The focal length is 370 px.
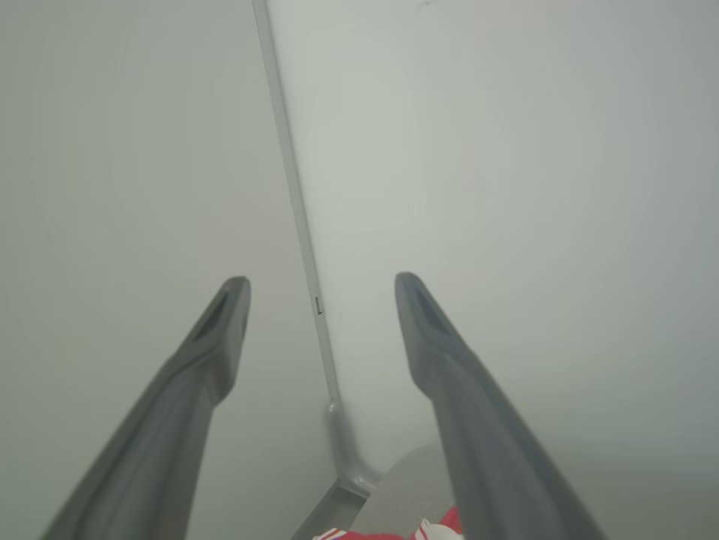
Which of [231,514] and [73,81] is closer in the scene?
[73,81]

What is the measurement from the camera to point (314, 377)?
72.5 centimetres

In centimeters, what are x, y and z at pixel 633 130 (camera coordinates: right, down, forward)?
(32.0, -16.3, 42.7)

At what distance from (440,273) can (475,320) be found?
92mm

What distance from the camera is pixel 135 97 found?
432 mm

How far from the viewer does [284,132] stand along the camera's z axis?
0.648 m

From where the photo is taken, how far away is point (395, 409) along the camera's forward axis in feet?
2.391

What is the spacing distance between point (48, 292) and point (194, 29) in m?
0.403

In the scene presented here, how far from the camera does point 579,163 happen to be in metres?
0.463

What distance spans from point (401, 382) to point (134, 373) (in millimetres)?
449

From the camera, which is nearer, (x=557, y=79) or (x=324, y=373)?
(x=557, y=79)

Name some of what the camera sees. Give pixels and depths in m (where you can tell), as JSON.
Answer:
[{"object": "corner strip", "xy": [301, 225], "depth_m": 0.686}, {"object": "garment", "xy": [359, 537]}]

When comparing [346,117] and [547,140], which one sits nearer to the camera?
[547,140]

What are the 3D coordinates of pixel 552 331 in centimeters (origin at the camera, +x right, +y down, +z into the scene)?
(27.5, 8.8, 53.7)

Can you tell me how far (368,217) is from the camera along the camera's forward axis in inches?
24.86

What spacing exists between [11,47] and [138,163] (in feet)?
0.529

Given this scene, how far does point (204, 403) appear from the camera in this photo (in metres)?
0.075

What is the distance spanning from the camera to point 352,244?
0.665 meters
